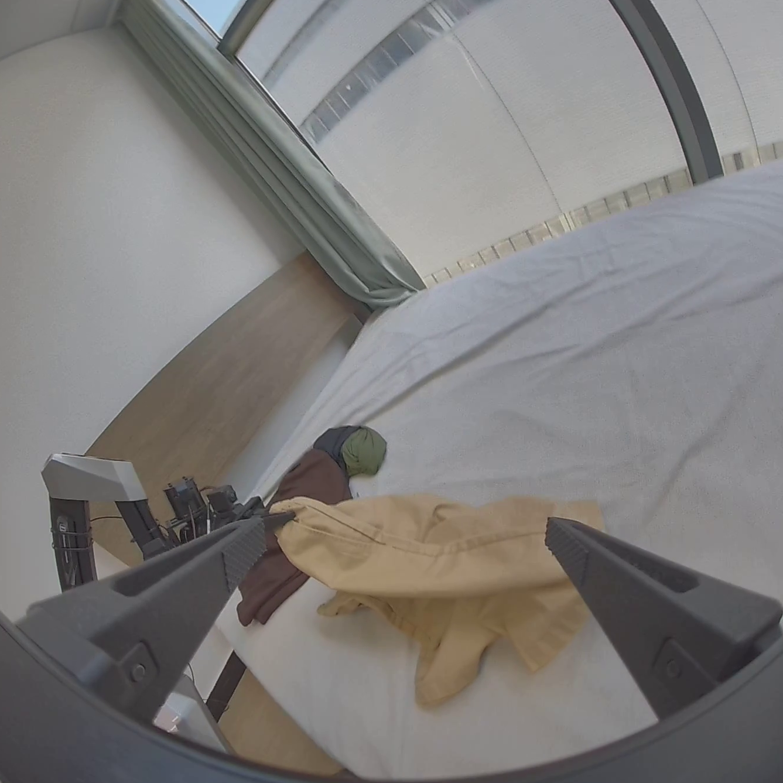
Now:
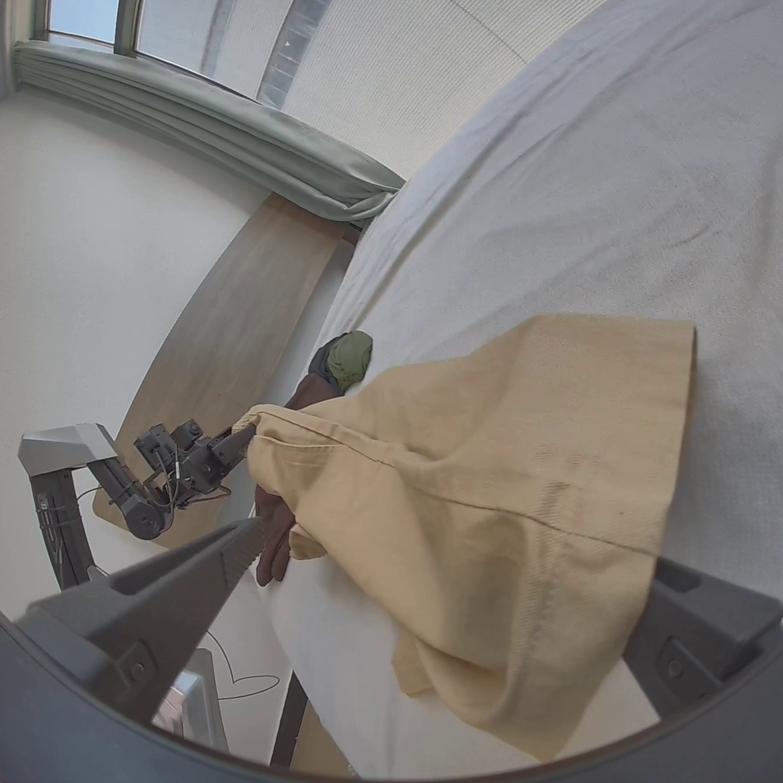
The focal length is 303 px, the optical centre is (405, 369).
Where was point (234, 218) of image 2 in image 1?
[266, 263]
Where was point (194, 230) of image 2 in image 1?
[226, 259]
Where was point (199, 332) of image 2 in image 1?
[207, 364]
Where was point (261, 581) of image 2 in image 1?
[243, 620]
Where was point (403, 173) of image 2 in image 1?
[425, 276]
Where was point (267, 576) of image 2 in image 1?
[250, 617]
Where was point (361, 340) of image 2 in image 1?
[378, 443]
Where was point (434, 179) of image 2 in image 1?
[458, 310]
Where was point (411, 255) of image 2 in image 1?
[432, 382]
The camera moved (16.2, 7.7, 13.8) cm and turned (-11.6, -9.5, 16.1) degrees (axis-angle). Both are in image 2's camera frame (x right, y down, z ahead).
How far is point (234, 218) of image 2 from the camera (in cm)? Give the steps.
Same point in image 1: (266, 263)
Lens distortion: too large to triangulate
Estimated depth ≈ 113.6 cm
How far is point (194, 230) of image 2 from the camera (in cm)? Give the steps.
Same point in image 1: (226, 259)
Lens distortion: too large to triangulate
Estimated depth ≈ 103.0 cm
